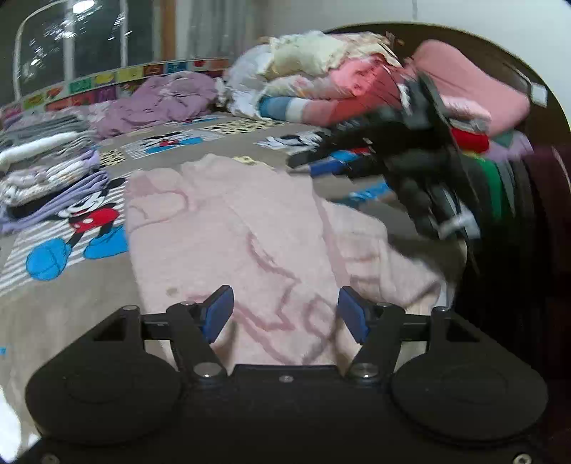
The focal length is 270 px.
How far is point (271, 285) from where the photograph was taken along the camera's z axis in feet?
0.686

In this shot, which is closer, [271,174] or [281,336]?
[281,336]

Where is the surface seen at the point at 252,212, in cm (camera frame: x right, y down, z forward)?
(-3.7, -2.0, 28.4)

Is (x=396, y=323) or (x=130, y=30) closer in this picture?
(x=396, y=323)

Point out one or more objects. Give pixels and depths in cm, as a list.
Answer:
- pink fleece garment (232,228): 26.0 cm
- bedspread (64,303): 18.2 cm
- crumpled purple garment (161,100): 130.6 cm

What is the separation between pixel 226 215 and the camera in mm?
280

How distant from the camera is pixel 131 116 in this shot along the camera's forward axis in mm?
1169

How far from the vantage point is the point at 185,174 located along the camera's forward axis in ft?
1.320

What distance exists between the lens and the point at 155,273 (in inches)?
8.11

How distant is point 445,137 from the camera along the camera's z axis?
0.207 m

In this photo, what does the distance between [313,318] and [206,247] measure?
0.114 m

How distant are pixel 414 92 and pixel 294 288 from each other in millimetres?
232

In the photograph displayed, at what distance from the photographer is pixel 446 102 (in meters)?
0.483

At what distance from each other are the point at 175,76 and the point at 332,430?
1.805 metres

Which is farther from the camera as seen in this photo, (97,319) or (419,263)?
(419,263)

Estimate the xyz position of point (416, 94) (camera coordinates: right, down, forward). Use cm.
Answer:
(13.5, -14.2, 22.7)

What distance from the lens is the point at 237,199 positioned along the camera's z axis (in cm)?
31.1

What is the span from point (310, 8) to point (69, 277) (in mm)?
1965
